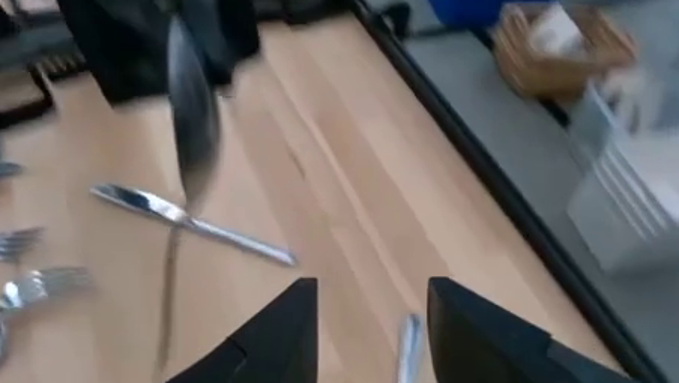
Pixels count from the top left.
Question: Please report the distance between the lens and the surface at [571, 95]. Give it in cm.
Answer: 199.3 centimeters

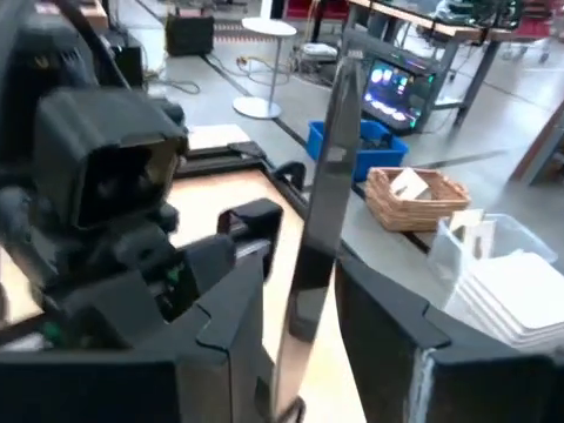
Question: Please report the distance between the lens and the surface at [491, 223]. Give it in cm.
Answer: 181.4 centimeters

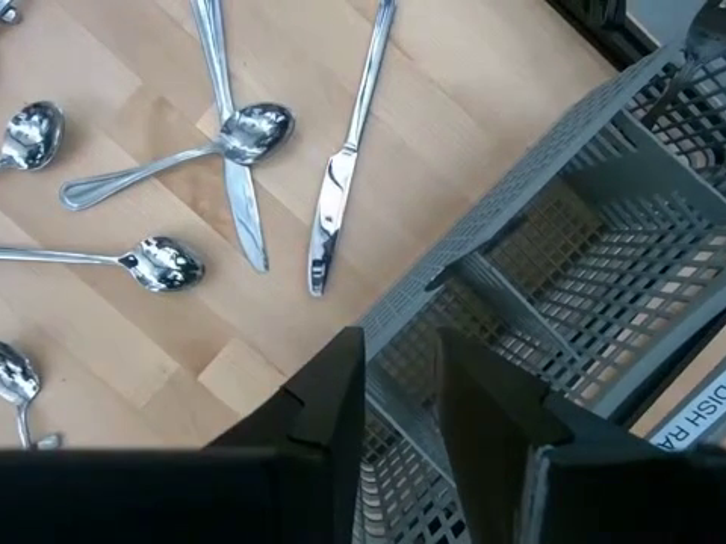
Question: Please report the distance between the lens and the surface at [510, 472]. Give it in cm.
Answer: 7.0 centimeters

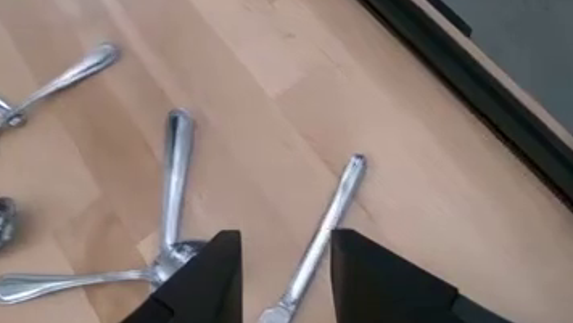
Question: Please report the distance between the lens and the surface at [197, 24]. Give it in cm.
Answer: 41.8 centimeters

